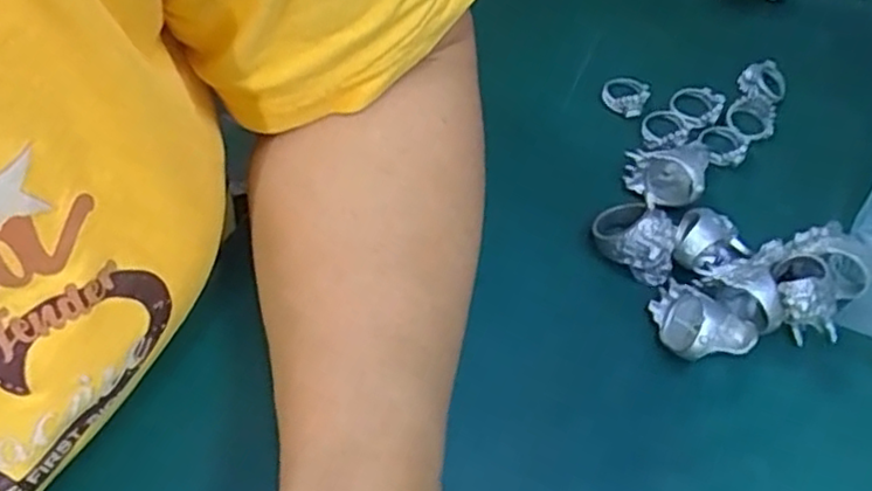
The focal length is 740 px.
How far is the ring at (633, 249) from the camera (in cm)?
30.4
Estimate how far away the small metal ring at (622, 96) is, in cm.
35.4
